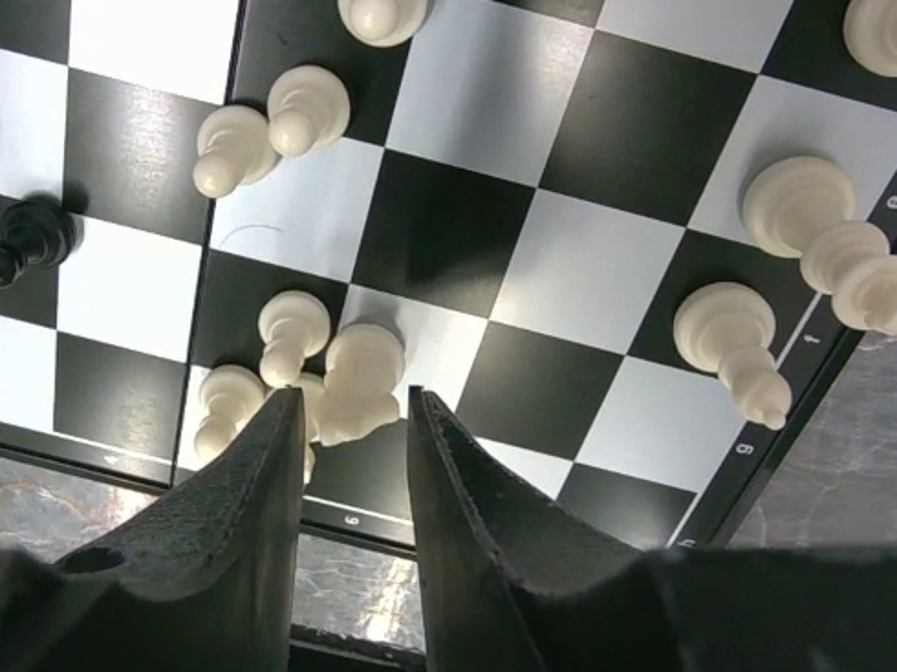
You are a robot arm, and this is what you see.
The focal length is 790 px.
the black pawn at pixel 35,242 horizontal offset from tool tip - Left 6.6 cm
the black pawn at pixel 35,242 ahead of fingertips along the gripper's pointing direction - 3.6 cm
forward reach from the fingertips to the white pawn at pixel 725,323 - 1.7 cm
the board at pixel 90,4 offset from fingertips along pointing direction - 6.0 cm
